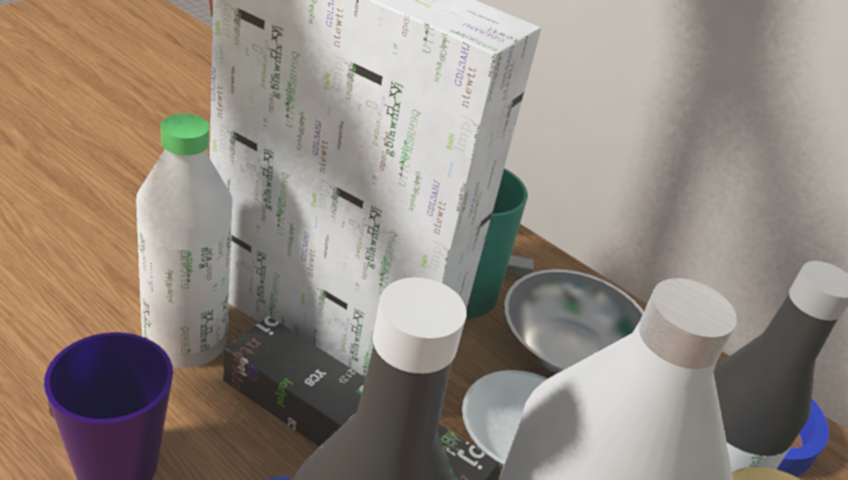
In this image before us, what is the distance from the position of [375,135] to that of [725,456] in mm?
293

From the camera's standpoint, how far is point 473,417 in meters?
0.645

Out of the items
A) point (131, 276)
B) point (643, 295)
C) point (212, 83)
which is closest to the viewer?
point (212, 83)

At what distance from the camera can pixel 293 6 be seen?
0.530m

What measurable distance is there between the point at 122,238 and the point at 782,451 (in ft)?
1.787

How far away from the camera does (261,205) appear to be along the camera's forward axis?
63.2 centimetres

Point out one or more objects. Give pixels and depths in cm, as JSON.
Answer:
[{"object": "bowl", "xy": [566, 317], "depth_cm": 76.1}, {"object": "bottle", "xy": [185, 246], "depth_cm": 58.0}]

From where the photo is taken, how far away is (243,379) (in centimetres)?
63.0

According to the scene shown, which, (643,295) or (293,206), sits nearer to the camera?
(293,206)

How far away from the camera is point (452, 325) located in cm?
29.3

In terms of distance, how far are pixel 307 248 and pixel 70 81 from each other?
18.32 inches

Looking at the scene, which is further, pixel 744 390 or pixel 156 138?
pixel 156 138

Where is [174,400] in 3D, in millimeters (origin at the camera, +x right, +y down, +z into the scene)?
(-180, 116, 626)

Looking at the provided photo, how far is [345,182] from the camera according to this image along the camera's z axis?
574 millimetres

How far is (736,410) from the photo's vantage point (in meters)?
0.514

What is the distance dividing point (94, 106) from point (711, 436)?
76.8 cm

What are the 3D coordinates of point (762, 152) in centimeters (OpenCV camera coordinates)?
(40.9, -10.6, 105.1)

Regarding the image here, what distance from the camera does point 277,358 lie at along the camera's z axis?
625mm
